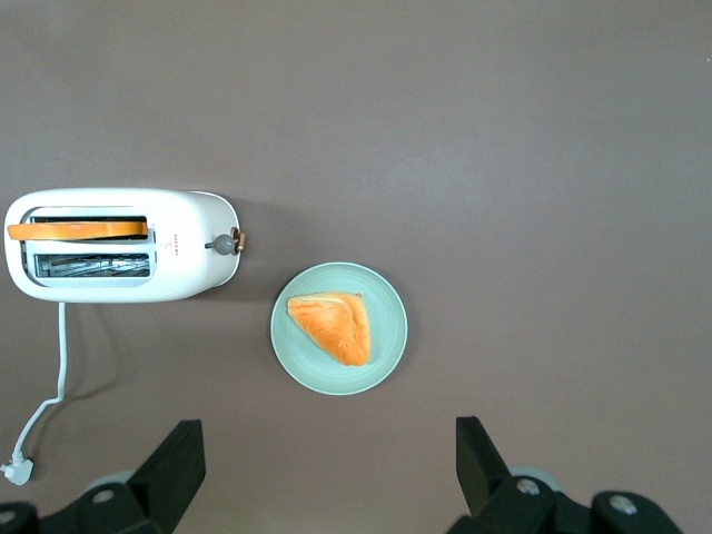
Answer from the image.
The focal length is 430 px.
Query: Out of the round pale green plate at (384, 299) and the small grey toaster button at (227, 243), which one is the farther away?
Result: The round pale green plate
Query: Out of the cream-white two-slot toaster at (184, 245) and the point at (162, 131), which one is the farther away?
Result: The point at (162, 131)
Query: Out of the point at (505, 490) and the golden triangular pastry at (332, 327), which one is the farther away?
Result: The golden triangular pastry at (332, 327)
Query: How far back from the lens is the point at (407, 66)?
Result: 23.9 inches
